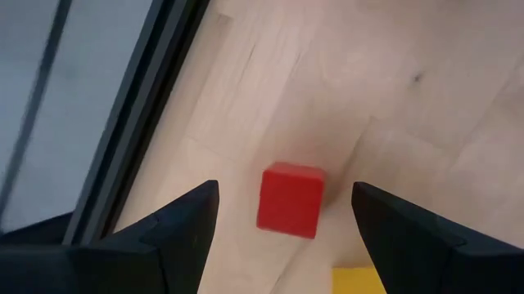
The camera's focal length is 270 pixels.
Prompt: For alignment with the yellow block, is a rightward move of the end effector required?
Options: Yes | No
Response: Yes

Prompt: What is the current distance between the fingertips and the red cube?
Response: 1.2 cm

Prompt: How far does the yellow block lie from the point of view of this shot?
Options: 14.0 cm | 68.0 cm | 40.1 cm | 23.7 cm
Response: 14.0 cm

